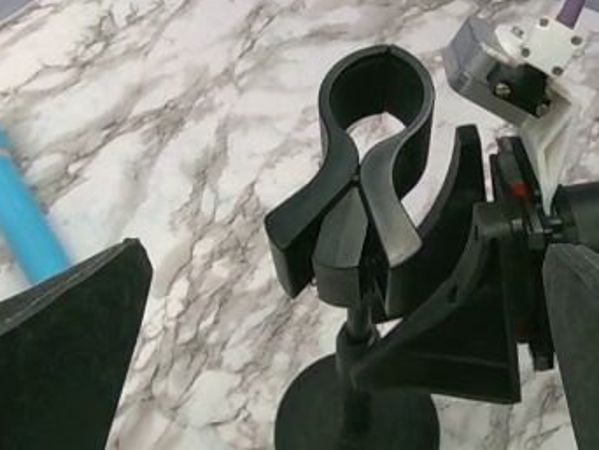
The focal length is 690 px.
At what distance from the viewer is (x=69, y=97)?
2.187ft

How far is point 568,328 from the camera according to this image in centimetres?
12.9

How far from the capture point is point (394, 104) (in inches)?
11.02

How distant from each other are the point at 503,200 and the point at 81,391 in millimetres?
192

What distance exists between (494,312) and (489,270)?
0.025 meters

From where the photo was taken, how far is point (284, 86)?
66.2cm

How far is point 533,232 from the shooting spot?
0.256 meters

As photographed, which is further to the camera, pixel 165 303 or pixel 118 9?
pixel 118 9

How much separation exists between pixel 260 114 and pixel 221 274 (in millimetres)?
172

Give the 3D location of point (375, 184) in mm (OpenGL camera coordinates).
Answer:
(26, 14, -233)

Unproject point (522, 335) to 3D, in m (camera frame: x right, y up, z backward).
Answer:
(0.098, -0.048, -0.295)

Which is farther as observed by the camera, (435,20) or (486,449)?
(435,20)

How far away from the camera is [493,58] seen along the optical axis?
9.77 inches

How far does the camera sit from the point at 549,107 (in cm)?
25.5

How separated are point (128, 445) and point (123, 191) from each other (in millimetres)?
216

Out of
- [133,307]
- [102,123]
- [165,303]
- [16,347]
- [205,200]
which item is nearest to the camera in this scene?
[16,347]

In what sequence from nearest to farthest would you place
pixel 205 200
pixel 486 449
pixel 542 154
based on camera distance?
pixel 542 154 < pixel 486 449 < pixel 205 200

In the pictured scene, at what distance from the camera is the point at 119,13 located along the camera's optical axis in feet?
2.424

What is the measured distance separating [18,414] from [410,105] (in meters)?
0.201

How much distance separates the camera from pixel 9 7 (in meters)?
0.749

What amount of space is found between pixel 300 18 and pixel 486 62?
503 mm

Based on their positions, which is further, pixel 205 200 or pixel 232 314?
pixel 205 200

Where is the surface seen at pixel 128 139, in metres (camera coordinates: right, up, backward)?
(-0.152, 0.078, -0.633)
